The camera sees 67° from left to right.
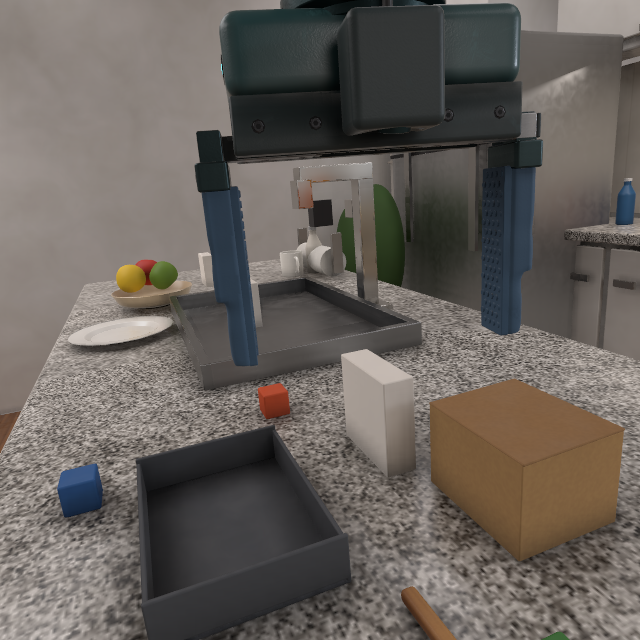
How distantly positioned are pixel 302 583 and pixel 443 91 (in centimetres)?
39.3

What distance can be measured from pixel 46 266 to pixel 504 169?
11.188 feet

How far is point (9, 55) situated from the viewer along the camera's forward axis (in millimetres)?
2775

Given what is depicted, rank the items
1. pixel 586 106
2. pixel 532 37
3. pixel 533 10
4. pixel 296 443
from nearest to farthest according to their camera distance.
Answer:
1. pixel 296 443
2. pixel 532 37
3. pixel 586 106
4. pixel 533 10

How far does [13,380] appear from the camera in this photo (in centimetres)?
315.2

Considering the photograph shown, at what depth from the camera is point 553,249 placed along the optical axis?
9.218ft

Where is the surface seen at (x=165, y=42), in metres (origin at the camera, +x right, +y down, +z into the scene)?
(-0.971, -1.744, 3.044)

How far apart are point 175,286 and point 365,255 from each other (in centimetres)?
77.0

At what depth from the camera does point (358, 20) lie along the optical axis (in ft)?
0.491

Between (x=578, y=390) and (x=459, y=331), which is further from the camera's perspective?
(x=459, y=331)

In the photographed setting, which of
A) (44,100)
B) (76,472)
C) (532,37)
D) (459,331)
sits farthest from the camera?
(44,100)

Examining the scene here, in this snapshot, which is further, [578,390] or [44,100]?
[44,100]

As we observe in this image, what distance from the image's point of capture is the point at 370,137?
0.180 metres

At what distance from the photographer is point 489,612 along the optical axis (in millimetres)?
390

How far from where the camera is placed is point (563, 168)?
2706mm

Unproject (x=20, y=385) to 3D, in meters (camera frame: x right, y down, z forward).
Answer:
(-1.963, 0.429, 3.174)

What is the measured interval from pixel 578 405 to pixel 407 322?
38.5 cm

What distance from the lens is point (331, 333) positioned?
1143mm

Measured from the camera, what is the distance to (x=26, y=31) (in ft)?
9.119

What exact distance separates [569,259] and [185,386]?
2.663 meters

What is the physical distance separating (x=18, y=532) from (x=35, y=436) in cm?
25.4

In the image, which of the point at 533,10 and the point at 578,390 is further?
the point at 533,10

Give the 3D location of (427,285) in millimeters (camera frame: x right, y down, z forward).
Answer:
(741, -238, 3337)
